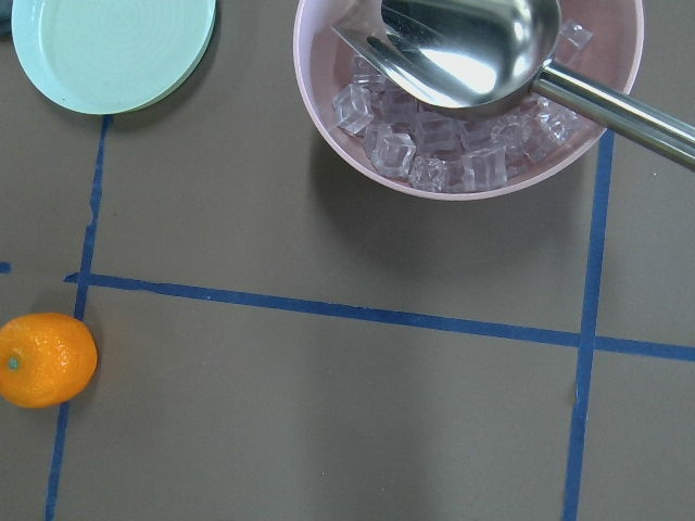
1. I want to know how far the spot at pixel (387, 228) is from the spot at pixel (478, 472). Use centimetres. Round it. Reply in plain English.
The spot at pixel (478, 472) lies at a distance from the spot at pixel (387, 228) of about 19 centimetres.
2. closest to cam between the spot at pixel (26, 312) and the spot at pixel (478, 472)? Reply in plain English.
Weighing the spot at pixel (26, 312) against the spot at pixel (478, 472) for camera distance, the nearer is the spot at pixel (478, 472).
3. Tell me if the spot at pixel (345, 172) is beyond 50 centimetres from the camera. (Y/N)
N
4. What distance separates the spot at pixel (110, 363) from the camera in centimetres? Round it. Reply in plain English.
From where the picture was taken, the spot at pixel (110, 363) is about 42 centimetres away.
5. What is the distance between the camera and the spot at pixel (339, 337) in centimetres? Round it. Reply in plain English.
In this image, the depth of the spot at pixel (339, 337) is roughly 39 centimetres.
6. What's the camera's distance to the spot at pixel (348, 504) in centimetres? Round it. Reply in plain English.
The z-distance from the camera to the spot at pixel (348, 504) is 38 centimetres.
